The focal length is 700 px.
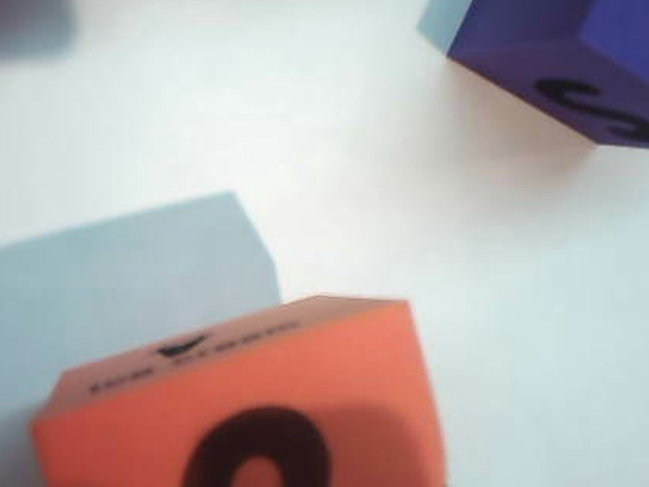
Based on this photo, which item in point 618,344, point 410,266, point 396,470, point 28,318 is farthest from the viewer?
point 618,344

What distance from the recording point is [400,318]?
9.4cm

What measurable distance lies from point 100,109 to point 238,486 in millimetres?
91

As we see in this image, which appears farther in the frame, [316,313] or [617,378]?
[617,378]

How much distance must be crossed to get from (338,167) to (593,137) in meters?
0.07

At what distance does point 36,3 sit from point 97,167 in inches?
1.35

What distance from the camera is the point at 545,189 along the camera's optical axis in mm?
181

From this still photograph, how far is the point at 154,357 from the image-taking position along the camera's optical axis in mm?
114

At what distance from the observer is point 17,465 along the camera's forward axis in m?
0.16

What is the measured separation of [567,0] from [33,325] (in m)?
0.12

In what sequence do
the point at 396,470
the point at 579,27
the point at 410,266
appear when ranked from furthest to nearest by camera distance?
1. the point at 410,266
2. the point at 579,27
3. the point at 396,470

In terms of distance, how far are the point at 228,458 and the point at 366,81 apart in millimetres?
101

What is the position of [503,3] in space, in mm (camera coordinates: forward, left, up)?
(150, -39, 52)

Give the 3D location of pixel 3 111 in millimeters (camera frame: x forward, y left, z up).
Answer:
(142, 64, 27)

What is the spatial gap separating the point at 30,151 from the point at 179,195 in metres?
0.03

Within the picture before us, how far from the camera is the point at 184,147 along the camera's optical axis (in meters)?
0.15

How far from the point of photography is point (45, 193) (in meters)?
0.15

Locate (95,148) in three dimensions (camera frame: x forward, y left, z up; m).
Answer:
(0.148, 0.048, 0.020)

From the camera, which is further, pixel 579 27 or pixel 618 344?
pixel 618 344

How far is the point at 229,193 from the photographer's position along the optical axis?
0.16 m

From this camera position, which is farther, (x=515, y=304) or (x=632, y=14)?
(x=515, y=304)

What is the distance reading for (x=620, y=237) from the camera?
0.19 metres

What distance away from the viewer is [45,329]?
0.15 metres
